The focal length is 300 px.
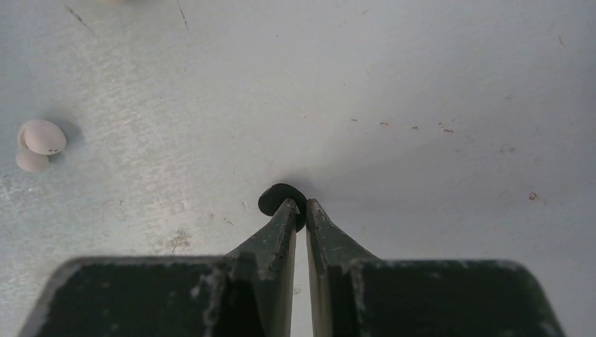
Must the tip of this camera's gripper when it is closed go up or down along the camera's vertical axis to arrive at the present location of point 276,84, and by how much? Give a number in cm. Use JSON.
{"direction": "up", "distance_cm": 5.9}

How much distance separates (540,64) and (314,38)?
10.6 centimetres

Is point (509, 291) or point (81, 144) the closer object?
point (509, 291)

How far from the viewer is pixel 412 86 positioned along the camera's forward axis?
0.472 feet

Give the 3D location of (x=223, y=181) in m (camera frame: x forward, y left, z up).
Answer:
(0.160, 0.041, -0.007)

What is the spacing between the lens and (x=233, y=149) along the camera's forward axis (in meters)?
0.156

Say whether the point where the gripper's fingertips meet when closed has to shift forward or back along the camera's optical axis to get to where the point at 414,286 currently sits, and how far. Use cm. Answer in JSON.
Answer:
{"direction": "back", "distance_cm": 11.7}

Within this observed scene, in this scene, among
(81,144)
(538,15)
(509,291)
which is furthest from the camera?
(81,144)

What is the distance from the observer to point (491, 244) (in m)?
0.161

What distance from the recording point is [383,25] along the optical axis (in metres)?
0.138

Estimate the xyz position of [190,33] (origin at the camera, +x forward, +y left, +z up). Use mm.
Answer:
(143, 52, 65)

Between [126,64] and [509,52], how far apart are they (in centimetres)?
18.3

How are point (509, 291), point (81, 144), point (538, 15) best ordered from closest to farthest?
point (509, 291) → point (538, 15) → point (81, 144)

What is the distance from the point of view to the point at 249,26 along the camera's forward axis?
5.56 inches

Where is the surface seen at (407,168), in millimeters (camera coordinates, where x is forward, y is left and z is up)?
(153, -54, 0)

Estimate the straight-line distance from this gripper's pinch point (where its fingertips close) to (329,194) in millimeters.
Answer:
19

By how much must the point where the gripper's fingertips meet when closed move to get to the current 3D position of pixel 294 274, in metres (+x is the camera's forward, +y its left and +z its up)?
(0.021, 0.002, -0.042)

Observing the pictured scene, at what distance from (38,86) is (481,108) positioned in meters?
0.221

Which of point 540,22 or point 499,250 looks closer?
point 540,22

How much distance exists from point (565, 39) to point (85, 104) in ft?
0.763

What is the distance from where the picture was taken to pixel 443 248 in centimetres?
16.3

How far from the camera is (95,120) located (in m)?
0.155

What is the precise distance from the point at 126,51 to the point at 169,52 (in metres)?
0.021

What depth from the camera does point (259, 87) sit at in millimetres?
148

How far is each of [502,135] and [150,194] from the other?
18.4 centimetres

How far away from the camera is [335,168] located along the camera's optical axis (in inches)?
6.11
